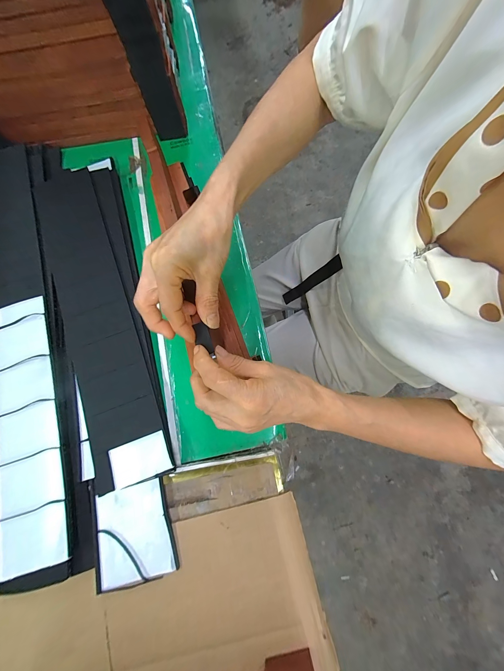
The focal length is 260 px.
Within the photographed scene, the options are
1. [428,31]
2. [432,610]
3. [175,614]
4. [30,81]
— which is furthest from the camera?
[432,610]

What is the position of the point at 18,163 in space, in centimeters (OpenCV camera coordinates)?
(-40.4, -29.8, 44.6)

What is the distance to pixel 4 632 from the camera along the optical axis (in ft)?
1.033

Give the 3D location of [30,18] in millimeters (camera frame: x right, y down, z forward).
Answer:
(-277, -396, 322)

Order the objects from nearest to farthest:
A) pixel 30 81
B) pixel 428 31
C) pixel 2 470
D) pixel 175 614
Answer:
pixel 428 31 → pixel 175 614 → pixel 2 470 → pixel 30 81

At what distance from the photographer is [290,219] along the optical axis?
1200 millimetres

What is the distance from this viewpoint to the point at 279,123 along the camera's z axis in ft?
0.786

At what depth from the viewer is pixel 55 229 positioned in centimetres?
41.6

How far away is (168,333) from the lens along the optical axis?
0.238 m

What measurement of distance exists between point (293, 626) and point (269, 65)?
6.893ft

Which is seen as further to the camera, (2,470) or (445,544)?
(445,544)

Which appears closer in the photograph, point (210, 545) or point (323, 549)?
point (210, 545)

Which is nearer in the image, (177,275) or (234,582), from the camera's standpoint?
(177,275)

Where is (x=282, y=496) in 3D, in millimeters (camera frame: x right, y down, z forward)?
(40, 210, 336)

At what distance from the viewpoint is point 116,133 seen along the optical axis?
0.469 meters

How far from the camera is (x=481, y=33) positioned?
13.7 cm

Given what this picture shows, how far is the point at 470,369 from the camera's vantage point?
0.201 metres

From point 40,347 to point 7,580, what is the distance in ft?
0.936

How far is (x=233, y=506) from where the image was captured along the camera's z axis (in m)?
0.336

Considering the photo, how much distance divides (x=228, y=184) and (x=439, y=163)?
0.481 feet

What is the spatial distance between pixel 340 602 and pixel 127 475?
993mm

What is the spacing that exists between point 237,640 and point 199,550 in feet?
0.339

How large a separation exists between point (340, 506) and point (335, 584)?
0.807ft
